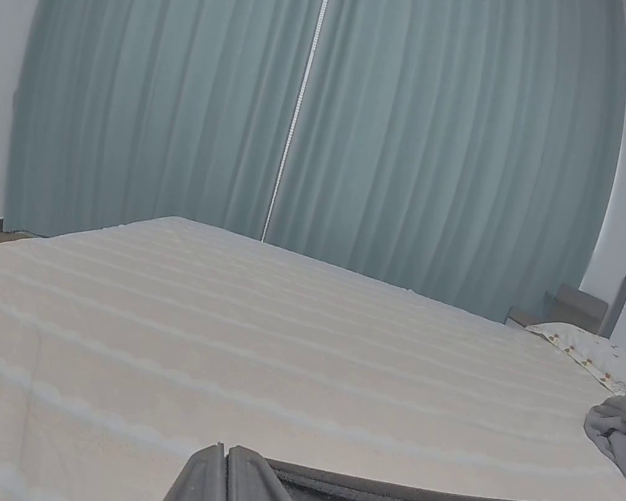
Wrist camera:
proximity winner the point at (204, 354) vs the point at (271, 4): the point at (204, 354)
proximity winner the point at (321, 398) vs the point at (170, 50): the point at (321, 398)
straight-line distance the point at (102, 24) to the point at (271, 4): 0.87 m
depth reading for the point at (406, 178): 1.44 m
